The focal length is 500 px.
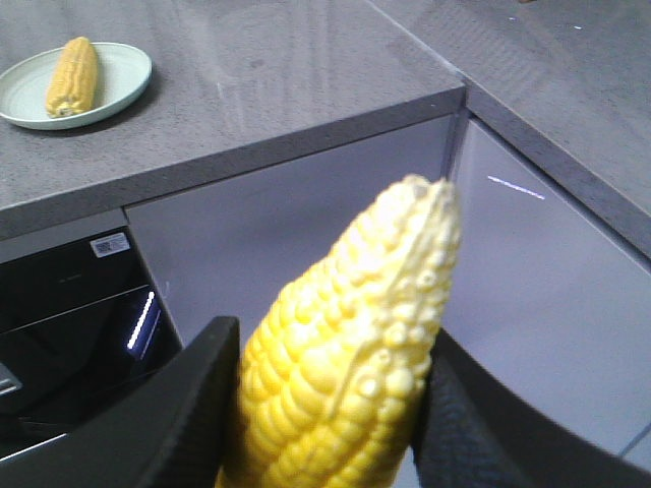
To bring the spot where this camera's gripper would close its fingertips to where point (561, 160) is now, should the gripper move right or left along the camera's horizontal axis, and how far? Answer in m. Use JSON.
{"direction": "right", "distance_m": 0.270}

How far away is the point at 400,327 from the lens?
8.7cm

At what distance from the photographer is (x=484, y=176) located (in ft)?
2.387

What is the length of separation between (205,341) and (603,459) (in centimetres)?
7.0

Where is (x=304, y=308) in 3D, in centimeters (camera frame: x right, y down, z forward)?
(-0.4, 1.5, 9.2)

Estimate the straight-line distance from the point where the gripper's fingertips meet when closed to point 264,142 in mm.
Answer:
541

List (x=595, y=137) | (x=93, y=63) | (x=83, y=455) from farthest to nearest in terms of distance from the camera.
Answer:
(x=93, y=63), (x=595, y=137), (x=83, y=455)

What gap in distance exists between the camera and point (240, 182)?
0.666 m

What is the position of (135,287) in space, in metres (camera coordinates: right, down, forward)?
(-0.281, 0.089, 0.748)

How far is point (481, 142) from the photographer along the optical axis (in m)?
0.697

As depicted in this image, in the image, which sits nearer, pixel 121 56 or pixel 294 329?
pixel 294 329

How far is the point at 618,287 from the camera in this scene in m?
0.577

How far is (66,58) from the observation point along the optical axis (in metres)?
0.703

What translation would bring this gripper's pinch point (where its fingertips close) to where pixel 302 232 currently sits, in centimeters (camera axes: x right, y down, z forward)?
(-3.6, -2.2, 65.7)

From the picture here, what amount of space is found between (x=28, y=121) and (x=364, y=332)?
2.224 ft

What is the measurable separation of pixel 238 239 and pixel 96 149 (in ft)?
0.729

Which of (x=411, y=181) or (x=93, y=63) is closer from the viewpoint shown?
(x=411, y=181)

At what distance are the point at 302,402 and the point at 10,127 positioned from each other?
2.284 feet

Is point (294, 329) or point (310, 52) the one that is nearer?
point (294, 329)

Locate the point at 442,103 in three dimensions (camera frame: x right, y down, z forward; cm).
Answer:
(16.3, -17.3, 70.6)

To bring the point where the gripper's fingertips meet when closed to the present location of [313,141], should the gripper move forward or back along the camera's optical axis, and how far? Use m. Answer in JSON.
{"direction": "forward", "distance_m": 0.541}

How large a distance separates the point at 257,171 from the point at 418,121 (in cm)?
23.8

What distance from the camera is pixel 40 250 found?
0.637 metres

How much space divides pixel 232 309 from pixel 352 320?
77.1 centimetres

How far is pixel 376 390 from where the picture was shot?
84 mm

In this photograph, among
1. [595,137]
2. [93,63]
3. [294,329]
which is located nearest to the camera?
[294,329]

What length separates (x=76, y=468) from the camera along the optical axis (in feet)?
0.198
